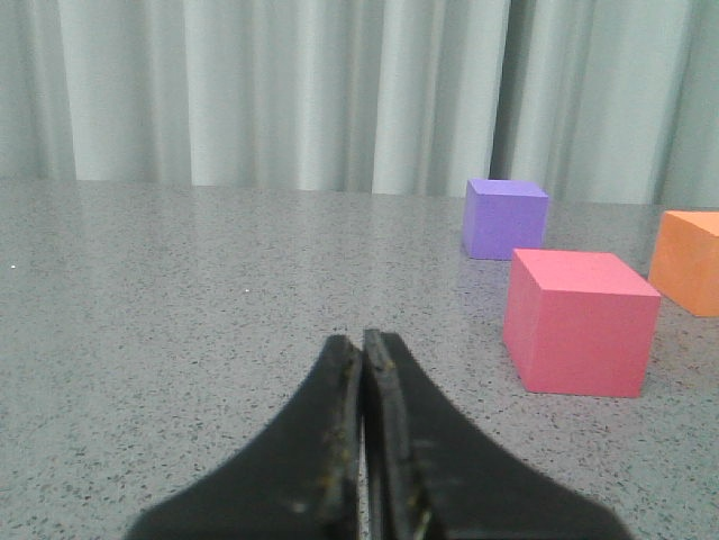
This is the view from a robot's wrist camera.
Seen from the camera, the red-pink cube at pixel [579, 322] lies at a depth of 28 centimetres.
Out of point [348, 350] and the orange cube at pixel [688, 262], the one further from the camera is the orange cube at pixel [688, 262].
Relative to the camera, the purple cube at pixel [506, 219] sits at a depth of 48 centimetres.
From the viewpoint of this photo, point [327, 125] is 70 centimetres away.
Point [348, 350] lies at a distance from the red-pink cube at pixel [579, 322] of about 21 centimetres.
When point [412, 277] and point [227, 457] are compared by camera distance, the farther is point [412, 277].
